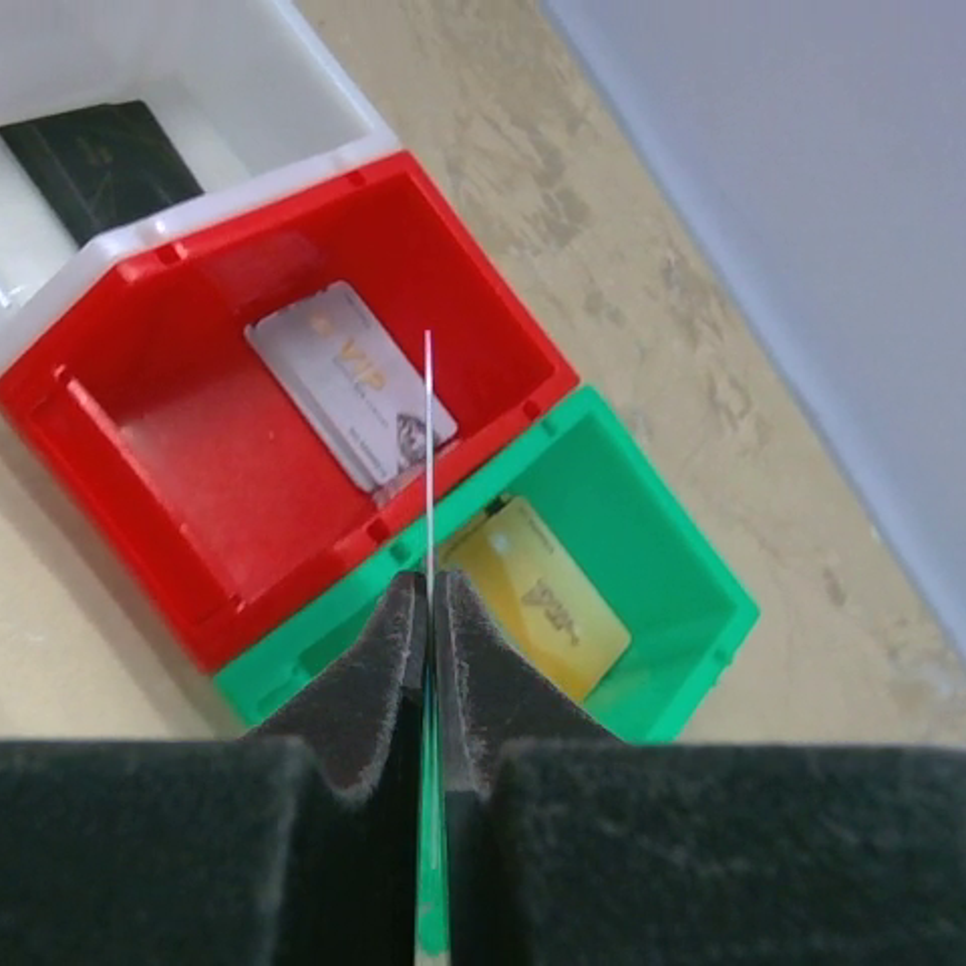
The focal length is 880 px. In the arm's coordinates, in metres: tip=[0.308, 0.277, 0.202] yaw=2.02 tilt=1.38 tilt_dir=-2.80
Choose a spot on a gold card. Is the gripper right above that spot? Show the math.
Gold card: at (544, 594)
Going straight down, the gripper lands at: (164, 757)
Gap right in the image ≈ 0.153 m
Gap up in the image ≈ 0.080 m
Image right, in the arm's axes = (cos(yaw), sin(yaw)) = (cos(2.02), sin(2.02)) = (-0.434, 0.901)
Image up, in the arm's axes = (-sin(yaw), cos(yaw)) = (-0.901, -0.434)
Move = gap right × image right + gap up × image up = 0.153 × (-0.434, 0.901) + 0.080 × (-0.901, -0.434) = (-0.138, 0.103) m
New position = tip + move = (0.308, 0.277) + (-0.138, 0.103) = (0.170, 0.380) m
Length of the move = √((-0.138)² + 0.103²) = 0.172 m
Lined up (within 0.02 m)? 0.172 ≥ 0.02, so no
